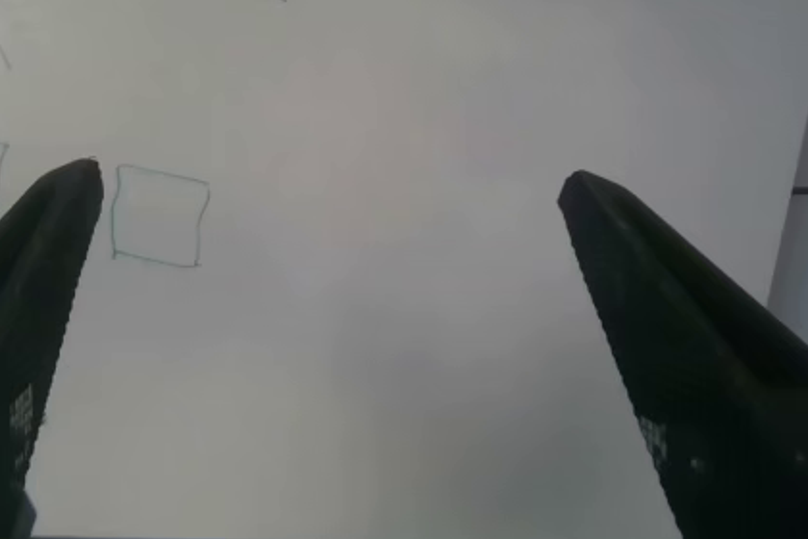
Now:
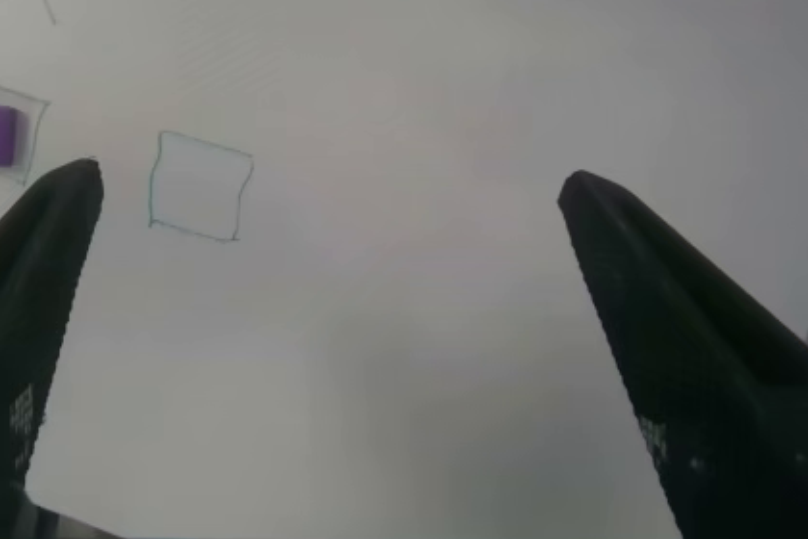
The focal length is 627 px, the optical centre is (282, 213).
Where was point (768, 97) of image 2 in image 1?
[703, 93]
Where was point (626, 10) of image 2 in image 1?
[559, 20]
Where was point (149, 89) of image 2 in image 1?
[104, 125]
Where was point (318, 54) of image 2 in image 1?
[266, 81]
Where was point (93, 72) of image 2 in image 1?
[50, 112]
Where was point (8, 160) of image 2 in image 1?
out of view
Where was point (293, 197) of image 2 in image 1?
[251, 220]
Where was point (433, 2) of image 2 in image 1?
[373, 25]
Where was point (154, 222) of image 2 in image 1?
[118, 253]
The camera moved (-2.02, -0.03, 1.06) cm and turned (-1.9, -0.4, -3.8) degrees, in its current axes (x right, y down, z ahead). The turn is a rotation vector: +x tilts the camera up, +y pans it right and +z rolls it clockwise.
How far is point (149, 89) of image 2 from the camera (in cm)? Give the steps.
Match in image 1: (104, 125)
Lens distortion: small
With the camera's turn undone = (104, 125) rotated by (1.9, 0.4, 3.8) degrees = (115, 92)
Parallax in x = 115 - 149 = -34 px
Pixels from centre = 115 - 282 = -167 px
Depth = (focal length * move right - pixels from centre * move ahead) / parallax = (627 * (-2.02) - (-167) * 1.06) / (-34) = (-1266.54 - (-177.02)) / (-34) = -1089.52 / (-34) = 32.0 cm
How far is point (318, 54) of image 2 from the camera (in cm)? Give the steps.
Match in image 1: (266, 81)
Lens distortion: small
With the camera's turn undone = (266, 81) rotated by (1.9, 0.4, 3.8) degrees = (280, 59)
Parallax in x = 280 - 318 = -38 px
Pixels from centre = 280 - 282 = -2 px
Depth = (focal length * move right - pixels from centre * move ahead) / parallax = (627 * (-2.02) - (-2) * 1.06) / (-38) = (-1266.54 - (-2.12)) / (-38) = -1264.42 / (-38) = 33.3 cm
